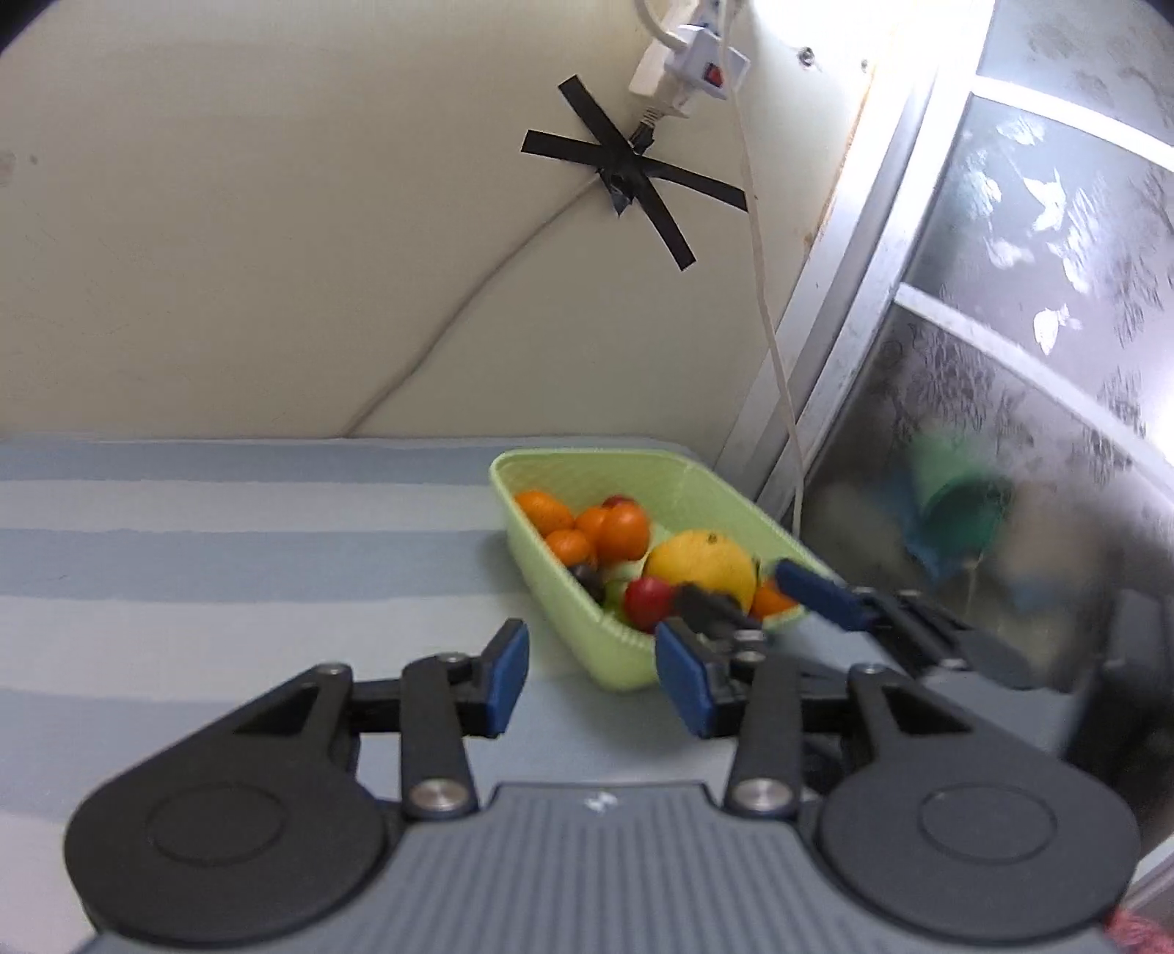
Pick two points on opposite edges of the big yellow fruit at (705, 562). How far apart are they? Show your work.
Real span ≈ 5.9 cm
Opposite edges: (657, 545), (757, 581)
Apparent span = √((757 - 657)² + (581 - 545)²) = 106 px
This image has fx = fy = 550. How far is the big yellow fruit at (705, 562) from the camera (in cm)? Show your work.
Depth = focal length · real span / apparent span = 550 · 5.9 / 106 = 30.6 cm
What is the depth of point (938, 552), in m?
0.477
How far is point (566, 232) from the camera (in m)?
0.396
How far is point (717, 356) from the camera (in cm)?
55.3
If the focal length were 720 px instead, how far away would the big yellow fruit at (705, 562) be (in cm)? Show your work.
Depth = focal length · real span / apparent span = 720 · 5.9 / 106 = 40.1 cm
